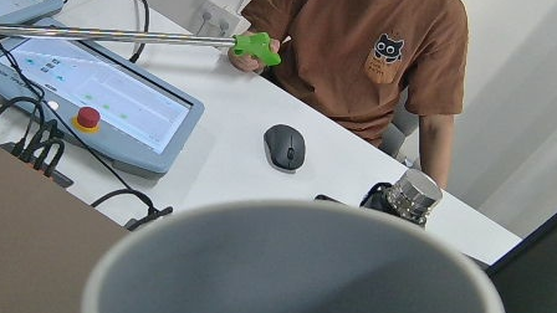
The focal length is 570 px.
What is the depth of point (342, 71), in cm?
144.7
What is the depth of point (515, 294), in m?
0.535
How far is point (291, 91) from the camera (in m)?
1.500
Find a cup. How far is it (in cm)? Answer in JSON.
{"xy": [241, 306], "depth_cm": 15.6}
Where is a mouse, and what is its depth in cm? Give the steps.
Pixel: (285, 147)
Opposite edges: (265, 148), (305, 148)
Size in the image = 305 - 265 = 40 px
Physical size ~ 6.8 cm
Depth = focal length * physical size / size in the image = 570 * 6.8 / 40 = 96.9 cm
